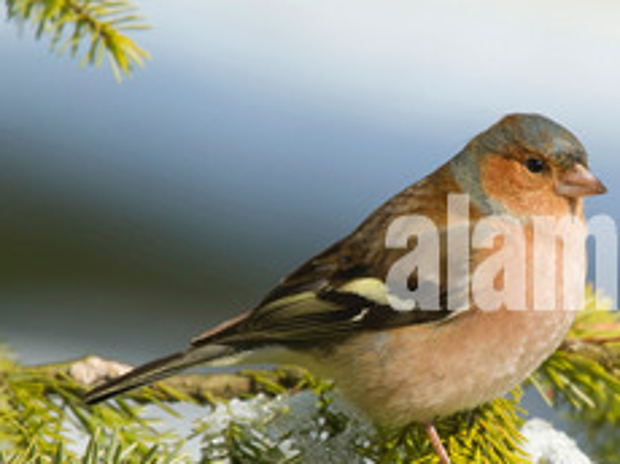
Q1. I'd like the distance from the camera to the bird seen at (427, 292).
A: 14 cm
B: 25 cm
C: 43 cm
A1. C

